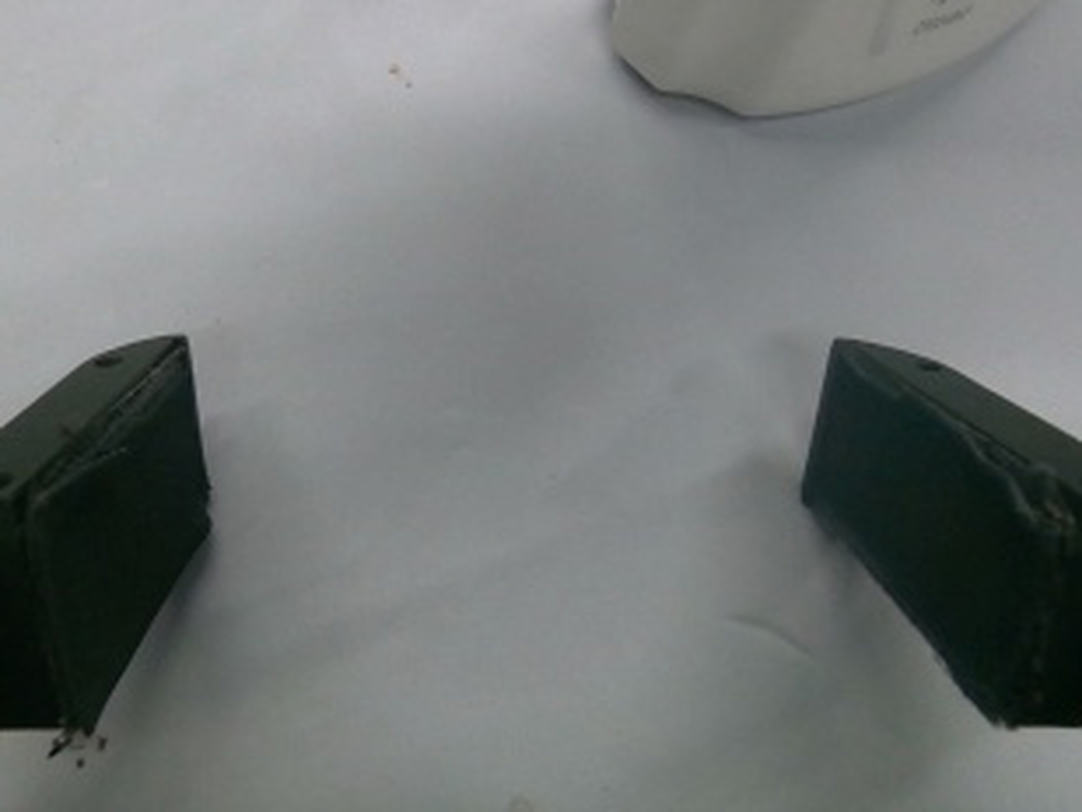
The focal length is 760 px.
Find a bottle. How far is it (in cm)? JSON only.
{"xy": [775, 43], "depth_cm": 11.4}
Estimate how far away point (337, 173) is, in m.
0.125
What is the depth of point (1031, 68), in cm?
13.5
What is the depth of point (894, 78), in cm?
12.7
